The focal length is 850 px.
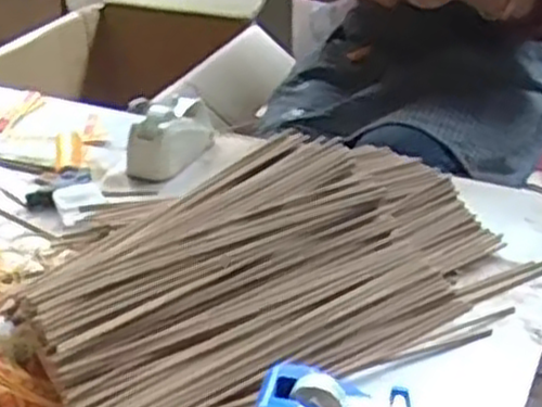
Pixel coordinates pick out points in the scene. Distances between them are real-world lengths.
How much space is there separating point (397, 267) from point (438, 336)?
0.069 m

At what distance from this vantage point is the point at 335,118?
3.430 feet

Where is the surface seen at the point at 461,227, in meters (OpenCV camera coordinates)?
(0.172, 0.021, 0.773)

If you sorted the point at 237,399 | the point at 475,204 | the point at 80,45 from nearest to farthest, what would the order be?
the point at 237,399
the point at 475,204
the point at 80,45

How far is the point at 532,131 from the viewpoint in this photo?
1.108m

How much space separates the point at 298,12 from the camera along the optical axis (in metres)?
2.069

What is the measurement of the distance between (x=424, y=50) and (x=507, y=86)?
12.0 cm

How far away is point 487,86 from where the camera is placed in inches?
45.71

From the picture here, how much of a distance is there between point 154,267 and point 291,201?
0.135 meters

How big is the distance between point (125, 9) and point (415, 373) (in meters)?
1.037

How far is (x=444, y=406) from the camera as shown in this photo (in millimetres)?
603

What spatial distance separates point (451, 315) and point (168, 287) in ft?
0.754

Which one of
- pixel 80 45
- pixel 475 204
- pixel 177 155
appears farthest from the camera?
pixel 80 45

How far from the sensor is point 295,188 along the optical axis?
2.366ft

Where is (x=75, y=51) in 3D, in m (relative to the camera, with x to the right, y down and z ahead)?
(-0.332, -0.258, 1.433)

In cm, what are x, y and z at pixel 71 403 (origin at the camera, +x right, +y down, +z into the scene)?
(-13.3, 13.2, 56.4)

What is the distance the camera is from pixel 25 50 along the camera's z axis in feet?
4.346

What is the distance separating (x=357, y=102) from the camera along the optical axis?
104.3cm

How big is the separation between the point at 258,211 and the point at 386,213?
12.4 cm

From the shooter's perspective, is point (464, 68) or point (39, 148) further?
point (464, 68)

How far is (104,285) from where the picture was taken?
2.039 feet

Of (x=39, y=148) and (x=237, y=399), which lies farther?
(x=39, y=148)
